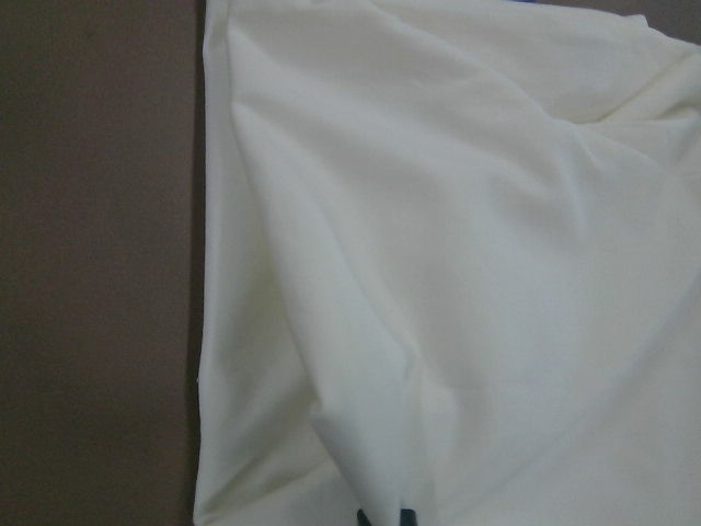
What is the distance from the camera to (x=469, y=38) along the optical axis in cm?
23.8

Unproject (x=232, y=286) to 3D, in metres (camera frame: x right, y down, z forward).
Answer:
(-0.042, 0.007, 0.182)

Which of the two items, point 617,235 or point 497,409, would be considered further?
point 617,235

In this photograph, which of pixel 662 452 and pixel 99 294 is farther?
pixel 662 452

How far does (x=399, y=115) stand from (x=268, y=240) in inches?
3.21

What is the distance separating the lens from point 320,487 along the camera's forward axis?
17.2cm

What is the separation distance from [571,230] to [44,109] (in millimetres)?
219

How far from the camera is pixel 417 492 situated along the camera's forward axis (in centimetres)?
18.0

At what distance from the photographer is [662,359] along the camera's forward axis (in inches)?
9.29

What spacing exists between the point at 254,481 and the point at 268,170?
109mm

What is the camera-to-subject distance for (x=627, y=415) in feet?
0.74

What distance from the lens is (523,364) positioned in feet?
0.67

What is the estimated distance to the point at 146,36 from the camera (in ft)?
0.64

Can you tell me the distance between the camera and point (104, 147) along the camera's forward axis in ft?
0.60

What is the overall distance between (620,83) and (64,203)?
0.26 m

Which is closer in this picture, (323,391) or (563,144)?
(323,391)

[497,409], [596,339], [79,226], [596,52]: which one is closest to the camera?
[79,226]

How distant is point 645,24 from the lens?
0.28 m

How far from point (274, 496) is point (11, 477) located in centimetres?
8.0

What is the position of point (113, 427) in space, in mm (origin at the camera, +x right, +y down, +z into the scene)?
(-77, 52, 164)

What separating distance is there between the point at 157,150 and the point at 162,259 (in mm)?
41

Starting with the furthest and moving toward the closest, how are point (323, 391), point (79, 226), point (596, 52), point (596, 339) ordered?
point (596, 52)
point (596, 339)
point (79, 226)
point (323, 391)

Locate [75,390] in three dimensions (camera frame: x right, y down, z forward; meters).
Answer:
(-0.088, 0.040, 0.163)
